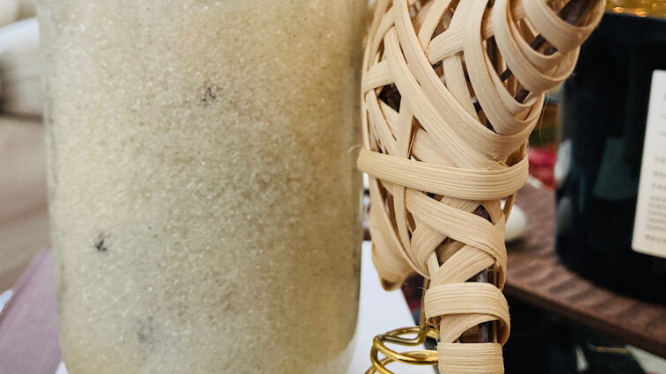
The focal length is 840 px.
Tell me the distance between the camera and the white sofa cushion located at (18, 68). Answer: approx. 1366 mm
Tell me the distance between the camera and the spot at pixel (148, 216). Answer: approx. 624 mm
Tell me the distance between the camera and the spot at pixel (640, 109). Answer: approx. 815 mm
